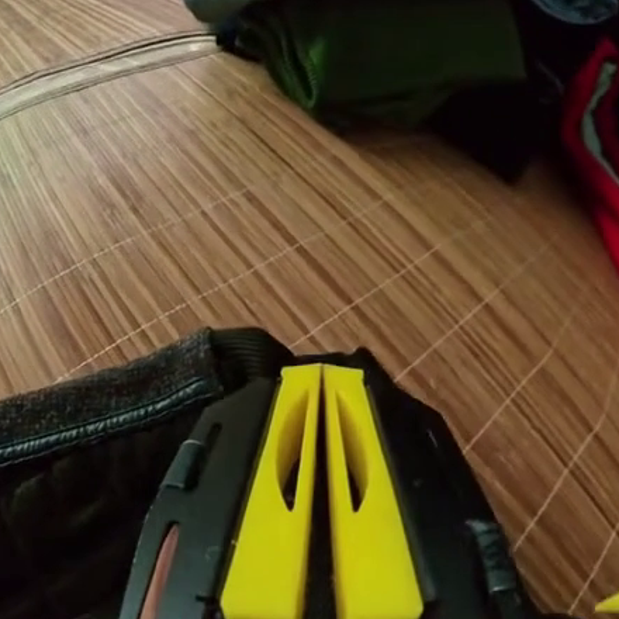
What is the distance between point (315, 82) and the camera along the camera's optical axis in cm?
42.7

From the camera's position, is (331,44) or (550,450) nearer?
(550,450)

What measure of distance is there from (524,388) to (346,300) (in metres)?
0.190

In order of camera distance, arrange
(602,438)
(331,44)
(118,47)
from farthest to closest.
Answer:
(118,47) → (331,44) → (602,438)

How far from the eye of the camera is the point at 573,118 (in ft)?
1.963

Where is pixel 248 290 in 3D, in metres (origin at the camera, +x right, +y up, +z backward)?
(-0.050, 0.016, -0.324)

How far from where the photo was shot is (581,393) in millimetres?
361

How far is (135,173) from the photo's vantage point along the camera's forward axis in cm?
36.3

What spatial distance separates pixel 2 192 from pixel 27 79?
0.245m

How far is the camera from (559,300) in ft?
1.423

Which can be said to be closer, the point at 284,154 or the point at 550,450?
the point at 550,450

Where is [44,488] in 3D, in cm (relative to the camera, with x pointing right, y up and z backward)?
(-16.0, -10.0, -18.9)

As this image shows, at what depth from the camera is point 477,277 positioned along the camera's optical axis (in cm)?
40.6

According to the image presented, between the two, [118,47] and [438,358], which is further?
[118,47]

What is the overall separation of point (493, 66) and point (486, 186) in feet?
0.566

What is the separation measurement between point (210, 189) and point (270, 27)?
0.235 metres

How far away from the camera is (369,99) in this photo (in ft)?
1.516

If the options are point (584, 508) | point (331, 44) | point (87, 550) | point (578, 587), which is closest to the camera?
point (87, 550)

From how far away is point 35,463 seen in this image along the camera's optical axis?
196mm

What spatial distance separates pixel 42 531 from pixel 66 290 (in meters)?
0.180

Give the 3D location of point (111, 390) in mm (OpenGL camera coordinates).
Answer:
(-125, -47, -230)

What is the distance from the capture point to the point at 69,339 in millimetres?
263

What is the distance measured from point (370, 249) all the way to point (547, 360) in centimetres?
21.8
